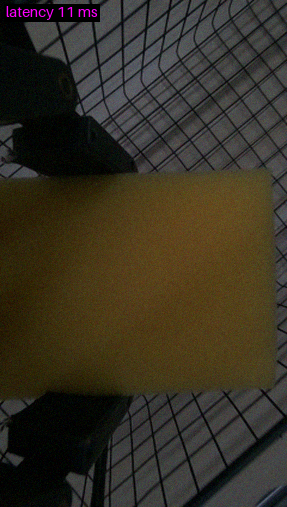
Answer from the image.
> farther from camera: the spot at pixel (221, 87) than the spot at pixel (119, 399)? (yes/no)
yes
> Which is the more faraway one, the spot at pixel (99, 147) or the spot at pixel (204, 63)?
the spot at pixel (204, 63)
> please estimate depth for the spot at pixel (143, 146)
roughly 15.2 cm
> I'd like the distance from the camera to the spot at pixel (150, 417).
roughly 14.6 cm
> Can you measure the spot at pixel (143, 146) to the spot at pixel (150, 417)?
roughly 15.6 cm
